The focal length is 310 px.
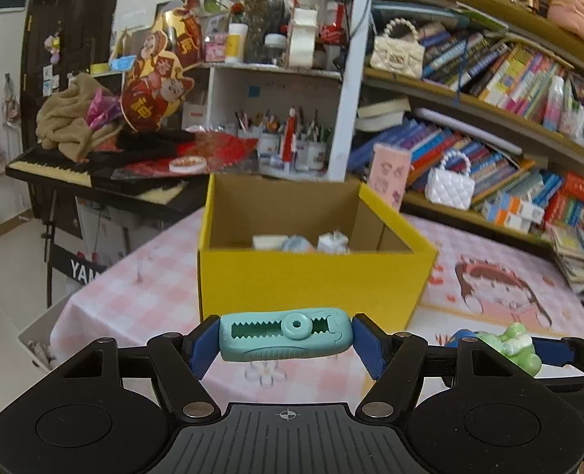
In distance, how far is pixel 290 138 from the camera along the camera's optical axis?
727 millimetres

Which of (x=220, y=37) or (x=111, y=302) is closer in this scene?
(x=111, y=302)

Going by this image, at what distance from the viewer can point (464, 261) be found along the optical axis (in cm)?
53.7

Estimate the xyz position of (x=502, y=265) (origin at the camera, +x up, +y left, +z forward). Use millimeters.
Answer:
(-57, -456, 547)

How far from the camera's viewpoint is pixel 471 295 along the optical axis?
1.417 feet

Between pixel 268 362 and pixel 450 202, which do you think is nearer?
pixel 268 362

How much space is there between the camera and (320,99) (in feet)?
3.02

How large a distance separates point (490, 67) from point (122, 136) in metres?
0.95

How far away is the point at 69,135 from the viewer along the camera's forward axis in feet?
2.44

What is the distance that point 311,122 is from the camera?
901 millimetres

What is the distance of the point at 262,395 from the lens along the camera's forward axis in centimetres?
24.9

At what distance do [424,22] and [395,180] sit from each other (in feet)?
1.40

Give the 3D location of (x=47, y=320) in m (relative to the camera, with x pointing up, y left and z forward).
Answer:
(-0.320, 0.961, 0.886)

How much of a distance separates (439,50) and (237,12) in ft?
2.10

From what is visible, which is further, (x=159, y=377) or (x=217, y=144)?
(x=217, y=144)

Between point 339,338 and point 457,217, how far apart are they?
722 millimetres

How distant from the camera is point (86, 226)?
1175mm

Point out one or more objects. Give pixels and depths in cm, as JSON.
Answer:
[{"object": "green frog toy", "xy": [519, 347], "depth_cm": 15.1}, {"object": "pink checked tablecloth", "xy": [132, 292], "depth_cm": 34.2}, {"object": "yellow box", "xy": [313, 281], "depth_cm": 27.3}, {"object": "teal eraser case", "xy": [286, 333], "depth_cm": 12.2}, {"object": "keyboard", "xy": [55, 169], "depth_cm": 69.0}]
